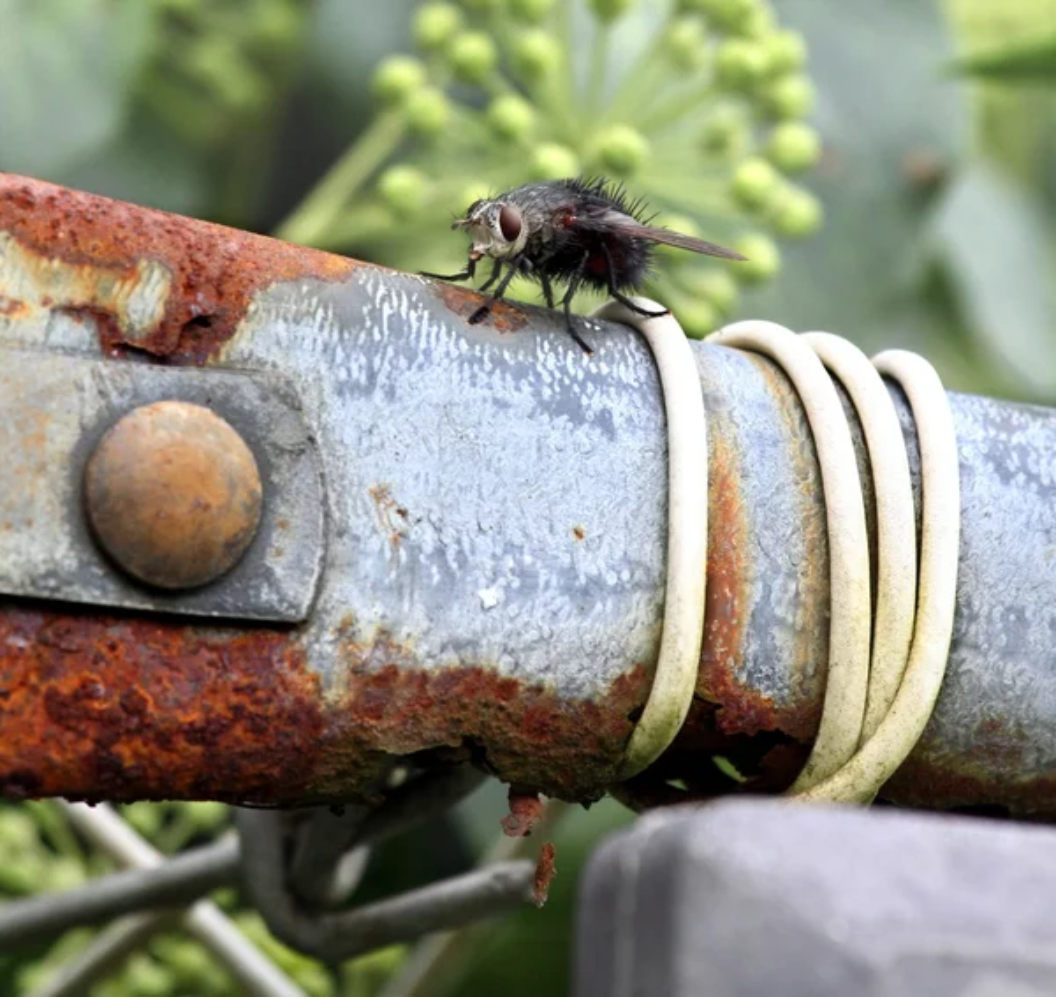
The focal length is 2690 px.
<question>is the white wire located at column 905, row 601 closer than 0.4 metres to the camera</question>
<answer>yep</answer>
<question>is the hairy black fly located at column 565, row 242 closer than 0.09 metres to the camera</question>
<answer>nope</answer>
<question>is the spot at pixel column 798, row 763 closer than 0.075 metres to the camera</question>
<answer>nope</answer>
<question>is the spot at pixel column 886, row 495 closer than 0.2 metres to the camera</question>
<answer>yep</answer>
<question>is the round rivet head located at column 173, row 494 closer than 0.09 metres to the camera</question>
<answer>nope</answer>
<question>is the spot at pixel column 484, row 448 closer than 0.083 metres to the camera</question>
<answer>nope</answer>
